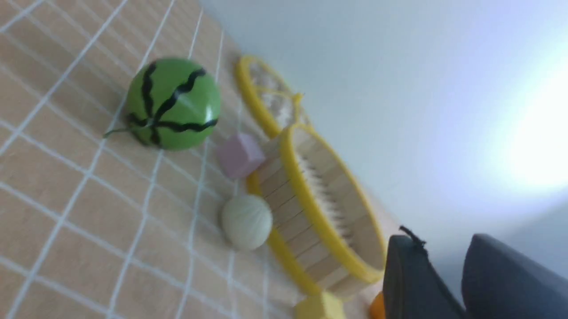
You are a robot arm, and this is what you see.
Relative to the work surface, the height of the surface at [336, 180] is 4.5 cm.
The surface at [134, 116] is 1.9 cm above the work surface.
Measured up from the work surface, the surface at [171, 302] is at 0.0 cm.
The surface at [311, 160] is 3.4 cm above the work surface.
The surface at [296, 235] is 3.0 cm above the work surface.
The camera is 19.7 cm above the work surface.
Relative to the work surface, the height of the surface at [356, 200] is 5.4 cm.
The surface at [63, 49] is 0.0 cm above the work surface.
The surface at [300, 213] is 4.7 cm above the work surface.
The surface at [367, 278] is 5.6 cm above the work surface.
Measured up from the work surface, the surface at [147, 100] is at 3.9 cm.
